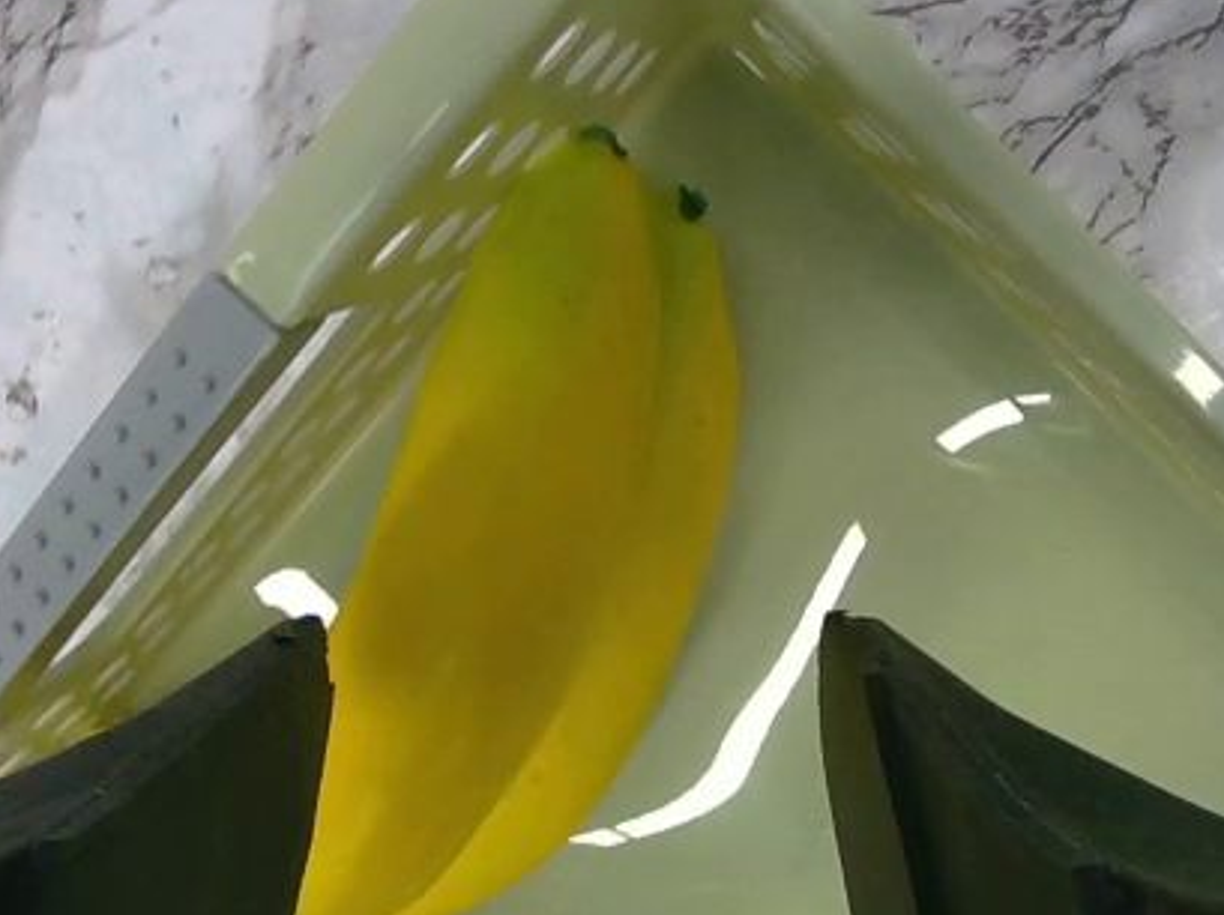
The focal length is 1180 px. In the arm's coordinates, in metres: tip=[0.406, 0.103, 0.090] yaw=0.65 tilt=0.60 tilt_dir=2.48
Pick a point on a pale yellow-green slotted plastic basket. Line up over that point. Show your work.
Pale yellow-green slotted plastic basket: at (998, 458)
Going straight down, the gripper lands at: (616, 581)
Offset right in the picture ≈ 0.059 m
Offset up in the picture ≈ 0.009 m
Picture right, in the arm's axes = (cos(yaw), sin(yaw)) = (cos(0.65), sin(0.65)) = (0.796, 0.605)
Picture up, in the arm's axes = (-sin(yaw), cos(yaw)) = (-0.605, 0.796)
Move = offset right × picture right + offset up × picture up = 0.059 × (0.796, 0.605) + 0.009 × (-0.605, 0.796) = (0.042, 0.043) m
Goal = tip + move = (0.406, 0.103) + (0.042, 0.043) = (0.448, 0.146) m
Length of the move = √(0.042² + 0.043²) = 0.060 m
Lined up before the move (within 0.02 m)? 0.060 ≥ 0.02, so no
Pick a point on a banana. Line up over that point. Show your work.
Banana: at (507, 512)
Going straight down, the gripper lands at: (616, 581)
Offset right in the picture ≈ -0.011 m
Offset up in the picture ≈ 0.016 m
Picture right, in the arm's axes = (cos(yaw), sin(yaw)) = (cos(0.65), sin(0.65)) = (0.796, 0.605)
Picture up, in the arm's axes = (-sin(yaw), cos(yaw)) = (-0.605, 0.796)
Move = offset right × picture right + offset up × picture up = -0.011 × (0.796, 0.605) + 0.016 × (-0.605, 0.796) = (-0.018, 0.006) m
Goal = tip + move = (0.406, 0.103) + (-0.018, 0.006) = (0.388, 0.109) m
Length of the move = √((-0.018)² + 0.006²) = 0.019 m
Lined up before the move (within 0.02 m)? 0.019 < 0.02, so yes
